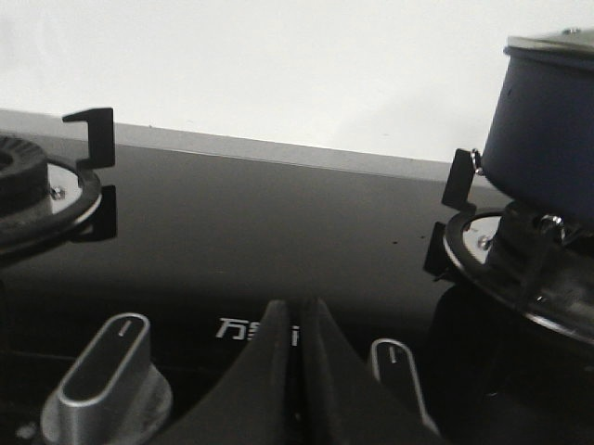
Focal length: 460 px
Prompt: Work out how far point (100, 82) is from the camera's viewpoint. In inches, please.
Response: 21.2 inches

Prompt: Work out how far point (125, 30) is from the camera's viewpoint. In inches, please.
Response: 20.3 inches

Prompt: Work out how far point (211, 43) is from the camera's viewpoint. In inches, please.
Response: 20.5 inches

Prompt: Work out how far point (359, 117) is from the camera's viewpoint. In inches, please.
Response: 21.8 inches

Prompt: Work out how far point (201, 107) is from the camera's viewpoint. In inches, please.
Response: 21.6 inches

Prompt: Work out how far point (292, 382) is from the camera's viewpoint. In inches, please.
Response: 4.3 inches

